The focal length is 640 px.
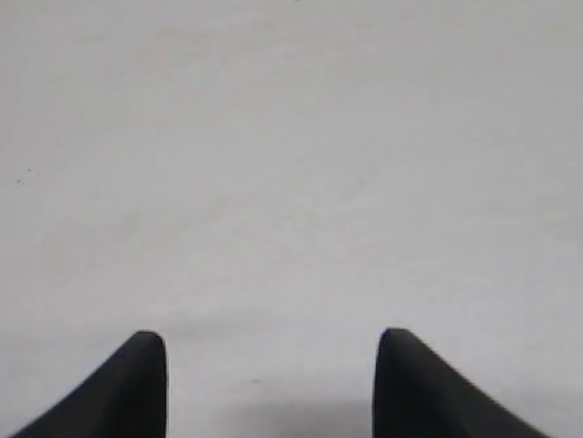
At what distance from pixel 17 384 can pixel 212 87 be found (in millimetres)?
114

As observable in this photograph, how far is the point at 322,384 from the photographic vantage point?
179mm

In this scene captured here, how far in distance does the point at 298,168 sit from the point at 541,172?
0.226 feet

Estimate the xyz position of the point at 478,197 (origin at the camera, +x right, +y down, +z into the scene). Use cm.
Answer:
(5.3, -0.6, 18.7)

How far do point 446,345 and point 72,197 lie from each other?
127 millimetres

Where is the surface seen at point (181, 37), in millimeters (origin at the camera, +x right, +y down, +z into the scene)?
(-39, -64, 225)

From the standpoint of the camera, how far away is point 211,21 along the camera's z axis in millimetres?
225

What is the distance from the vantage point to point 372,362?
0.178 meters

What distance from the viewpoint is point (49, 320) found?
20.0 cm

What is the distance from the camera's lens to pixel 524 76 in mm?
196

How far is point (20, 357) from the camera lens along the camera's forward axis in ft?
0.649

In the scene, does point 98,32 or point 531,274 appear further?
point 98,32

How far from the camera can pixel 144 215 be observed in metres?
0.206

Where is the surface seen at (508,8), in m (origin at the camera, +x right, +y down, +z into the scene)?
(0.066, -0.064, 0.204)

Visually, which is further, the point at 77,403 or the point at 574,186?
the point at 574,186

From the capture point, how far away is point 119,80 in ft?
0.737

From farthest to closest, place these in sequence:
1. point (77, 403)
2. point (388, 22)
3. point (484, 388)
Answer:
1. point (388, 22)
2. point (484, 388)
3. point (77, 403)

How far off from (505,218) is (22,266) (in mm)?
150

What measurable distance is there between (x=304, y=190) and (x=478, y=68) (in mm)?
64

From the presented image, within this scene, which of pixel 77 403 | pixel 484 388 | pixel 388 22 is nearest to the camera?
pixel 77 403

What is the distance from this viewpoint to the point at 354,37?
21.1 centimetres

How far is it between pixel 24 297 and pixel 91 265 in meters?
0.024

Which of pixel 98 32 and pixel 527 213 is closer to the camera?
pixel 527 213
